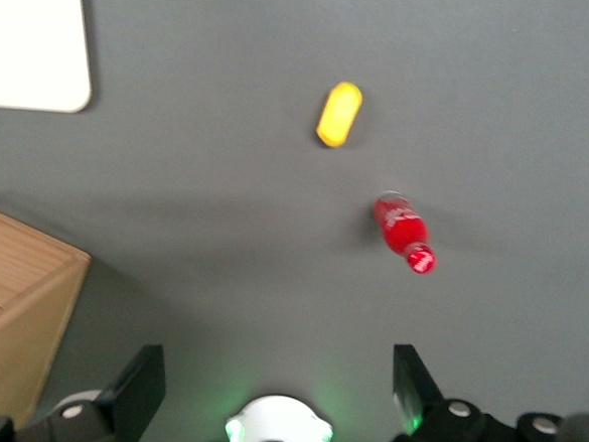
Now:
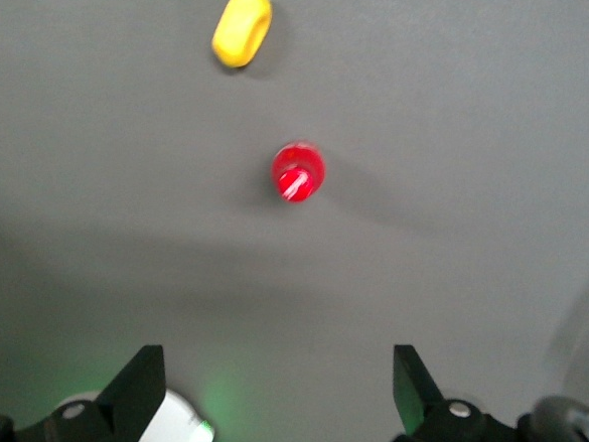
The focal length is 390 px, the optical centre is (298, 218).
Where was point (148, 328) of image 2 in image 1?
[271, 351]
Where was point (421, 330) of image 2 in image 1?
[496, 332]
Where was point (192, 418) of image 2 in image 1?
[314, 416]
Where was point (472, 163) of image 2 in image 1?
[535, 197]
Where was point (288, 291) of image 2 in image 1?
[384, 312]
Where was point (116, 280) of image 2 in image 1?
[243, 317]
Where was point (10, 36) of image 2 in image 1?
[149, 140]
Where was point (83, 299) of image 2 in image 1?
[217, 334]
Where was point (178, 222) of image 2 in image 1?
[292, 267]
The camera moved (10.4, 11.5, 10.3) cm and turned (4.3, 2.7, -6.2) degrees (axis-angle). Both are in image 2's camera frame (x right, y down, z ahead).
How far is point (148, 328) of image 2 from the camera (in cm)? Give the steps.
In image 1: (271, 351)
Lens distortion: small
Without the rotation = (271, 351) rotated by (-4.3, -2.7, 6.2) degrees = (235, 380)
Parallax in x = 235 - 148 = 87 px
Pixels from centre = 235 - 298 = -63 px
Depth = (focal length * move right - pixels from centre * move ahead) / parallax = (390 * 10.4 - (-63) * 10.3) / 87 = (4056 - (-648.9)) / 87 = 4704.9 / 87 = 54.1 cm
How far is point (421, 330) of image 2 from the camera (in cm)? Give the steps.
In image 1: (496, 332)
Lens distortion: small
Without the rotation = (496, 332) rotated by (-4.3, -2.7, 6.2) degrees = (463, 382)
Parallax in y = 382 - 330 = 52 px
Pixels from centre = 382 - 218 = 164 px
Depth = (focal length * move down - pixels from centre * move ahead) / parallax = (390 * 11.5 - 164 * 10.3) / 52 = (4485 - 1689.2) / 52 = 2795.8 / 52 = 53.8 cm
